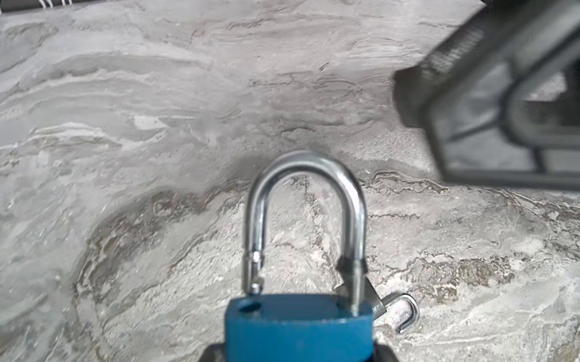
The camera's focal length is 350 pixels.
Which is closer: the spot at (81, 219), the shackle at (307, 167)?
The shackle at (307, 167).
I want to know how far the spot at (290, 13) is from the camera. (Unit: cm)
53.3 centimeters.
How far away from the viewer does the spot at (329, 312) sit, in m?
0.089 meters.
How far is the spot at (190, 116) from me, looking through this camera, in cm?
39.4 centimeters.
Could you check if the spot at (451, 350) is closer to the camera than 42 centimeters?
Yes.
